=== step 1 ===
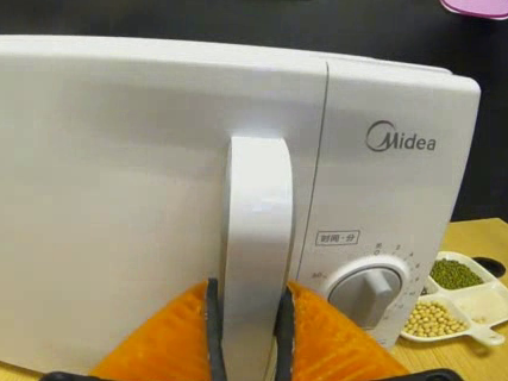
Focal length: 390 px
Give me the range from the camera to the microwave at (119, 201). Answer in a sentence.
The camera is 14.2 cm from the microwave at (119, 201).

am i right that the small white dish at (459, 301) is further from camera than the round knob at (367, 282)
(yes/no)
Yes.

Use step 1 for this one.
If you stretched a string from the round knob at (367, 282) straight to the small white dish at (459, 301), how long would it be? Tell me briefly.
Estimated: 25.3 cm.

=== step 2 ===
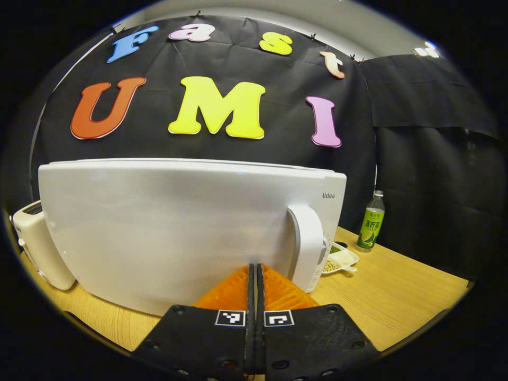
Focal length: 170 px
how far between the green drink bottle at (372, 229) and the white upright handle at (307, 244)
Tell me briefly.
roughly 41.4 cm

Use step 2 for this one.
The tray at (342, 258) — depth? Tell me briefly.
37.3 cm from the camera.

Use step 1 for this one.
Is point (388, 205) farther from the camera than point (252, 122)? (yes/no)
Yes.

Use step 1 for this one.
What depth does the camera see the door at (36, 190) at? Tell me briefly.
Looks like 13.7 cm.

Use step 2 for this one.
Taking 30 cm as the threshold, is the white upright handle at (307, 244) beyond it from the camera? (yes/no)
No.

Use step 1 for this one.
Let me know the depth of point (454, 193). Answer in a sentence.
Point (454, 193) sits about 15.8 cm away.

